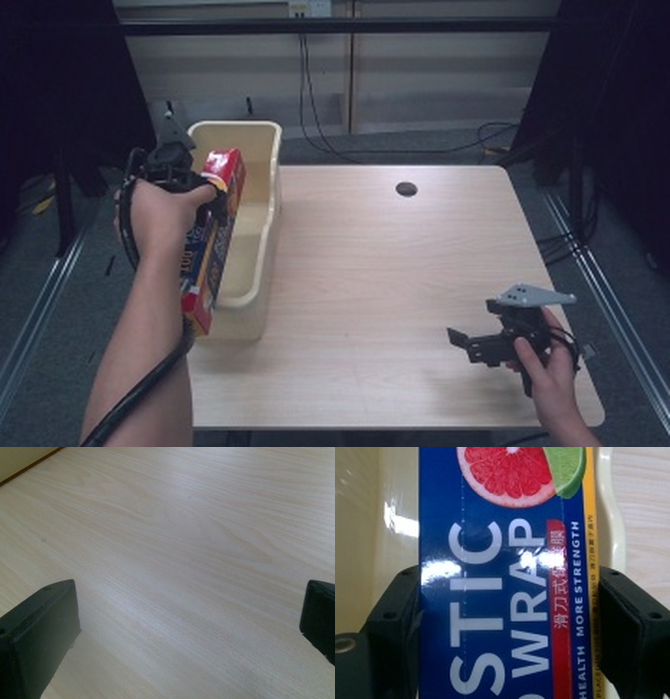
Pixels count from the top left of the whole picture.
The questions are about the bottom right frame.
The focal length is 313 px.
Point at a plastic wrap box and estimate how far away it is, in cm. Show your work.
Location: (505, 568)
Endpoints: (420, 568), (598, 568)
Size in the image = 598 - 420 = 178 px
True size ~ 5.1 cm
Distance = focal length * true size / size in the image = 313 * 5.1 / 178 = 9.0 cm
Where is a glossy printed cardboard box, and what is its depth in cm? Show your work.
Location: (502, 611)
Endpoints: (420, 568), (598, 568)
Size in the image = 598 - 420 = 178 px
True size ~ 5.1 cm
Distance = focal length * true size / size in the image = 313 * 5.1 / 178 = 9.0 cm
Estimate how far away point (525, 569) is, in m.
0.088
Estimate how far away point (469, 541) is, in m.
0.089
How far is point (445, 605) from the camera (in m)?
0.086
